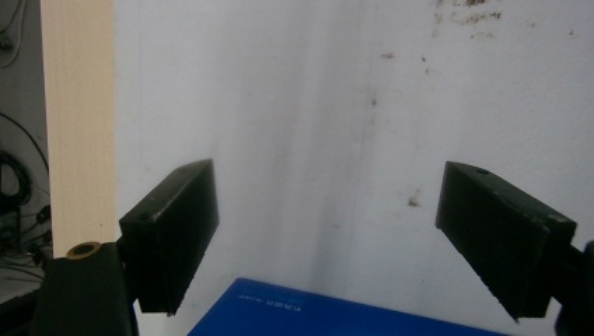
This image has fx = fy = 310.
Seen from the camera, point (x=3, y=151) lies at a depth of 121.5cm.
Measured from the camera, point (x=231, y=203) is 24.4cm away.
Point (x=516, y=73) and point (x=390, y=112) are 8.0cm apart.
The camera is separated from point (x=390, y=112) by 21.0cm.
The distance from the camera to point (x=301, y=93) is 22.0cm.
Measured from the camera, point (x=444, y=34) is 19.6cm away.
